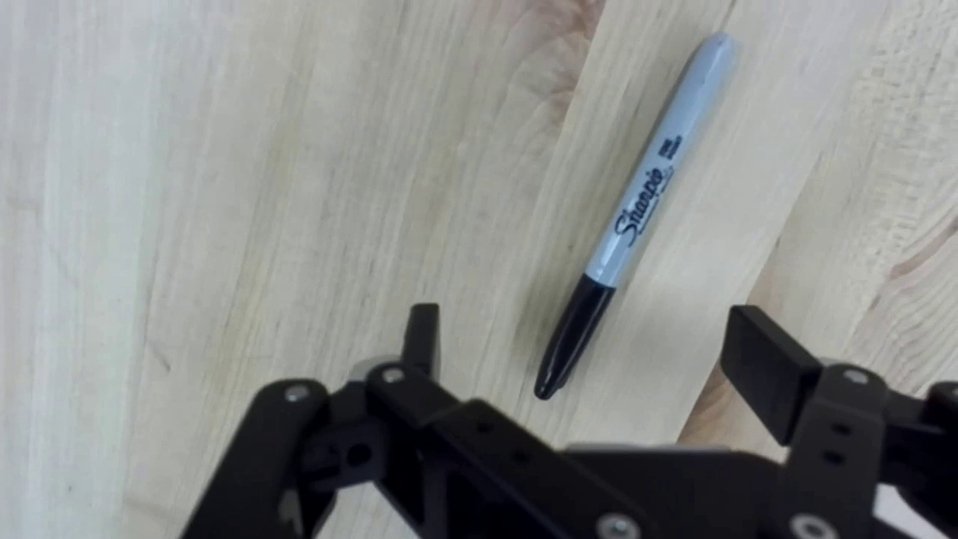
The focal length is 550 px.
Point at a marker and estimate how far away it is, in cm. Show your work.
Position in the image: (635, 212)
Edge pixels: (536, 396), (725, 33)
Size in the image = sqrt((725 - 536)**2 + (396 - 33)**2) = 409 px
Real size ~ 13.7 cm
Depth = focal length * real size / size in the image = 550 * 13.7 / 409 = 18.4 cm
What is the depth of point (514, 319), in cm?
20.8
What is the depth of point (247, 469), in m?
0.088
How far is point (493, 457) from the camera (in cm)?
8.5
